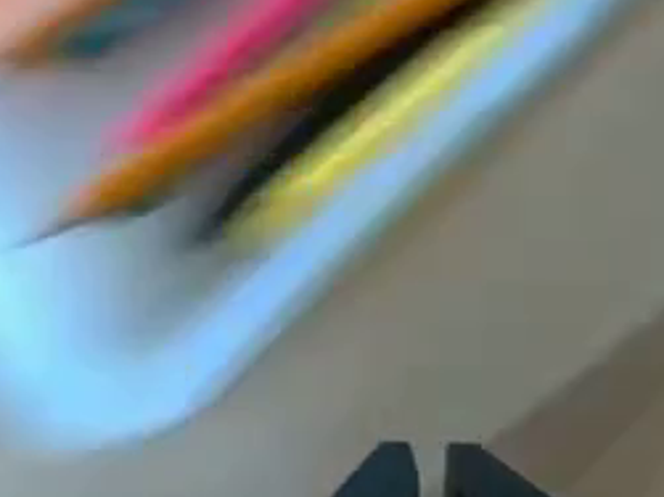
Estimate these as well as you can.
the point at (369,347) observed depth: 175mm
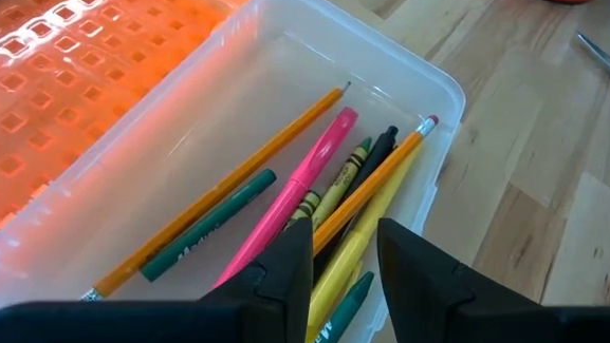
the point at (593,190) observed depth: 228mm
